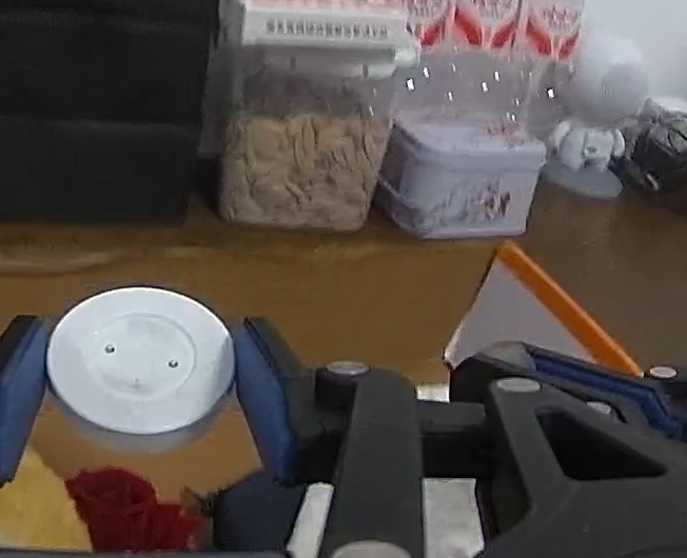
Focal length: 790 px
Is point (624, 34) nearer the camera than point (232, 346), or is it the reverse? point (232, 346)
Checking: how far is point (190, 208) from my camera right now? approx. 500mm
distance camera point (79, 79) approx. 414mm
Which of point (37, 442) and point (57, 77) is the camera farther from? point (57, 77)
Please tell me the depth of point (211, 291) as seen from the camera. approx. 326mm
